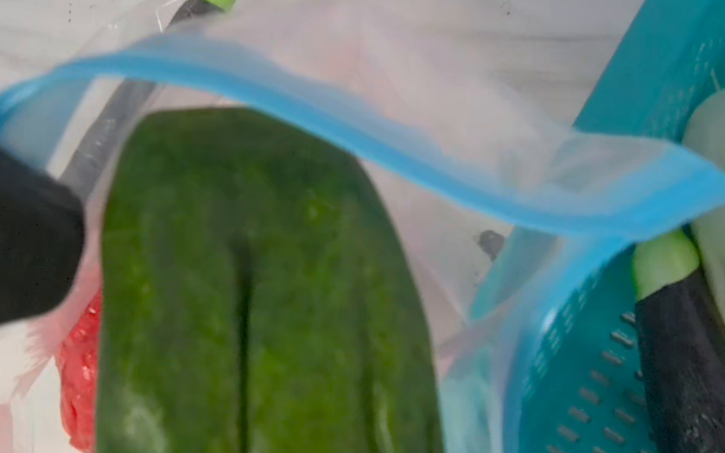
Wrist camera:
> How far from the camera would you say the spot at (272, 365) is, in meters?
I'd say 0.065 meters.
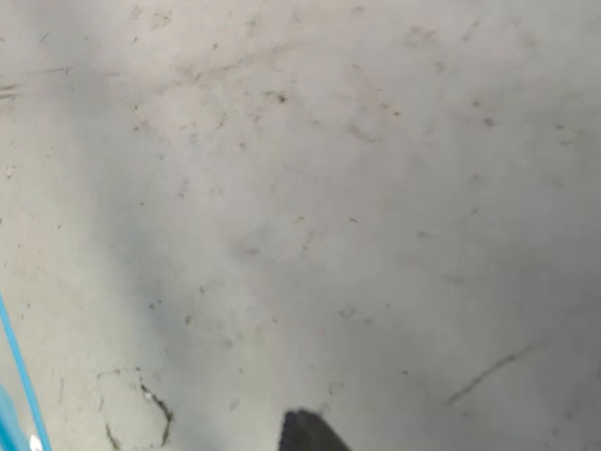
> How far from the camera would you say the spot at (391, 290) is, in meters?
I'd say 0.155 meters.
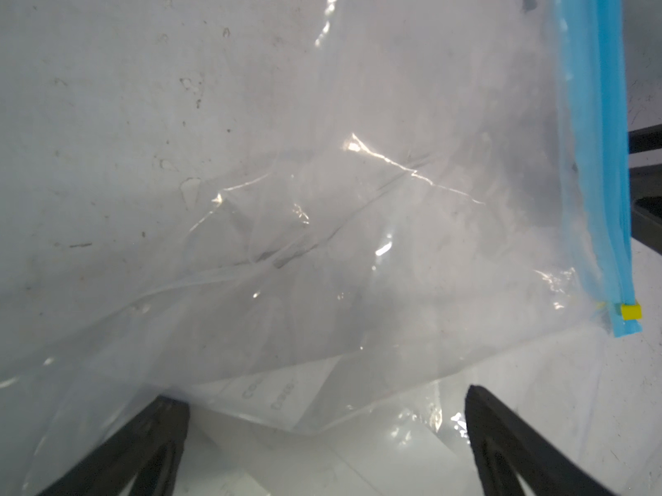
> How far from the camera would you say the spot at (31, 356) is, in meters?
I'd say 0.085 meters.
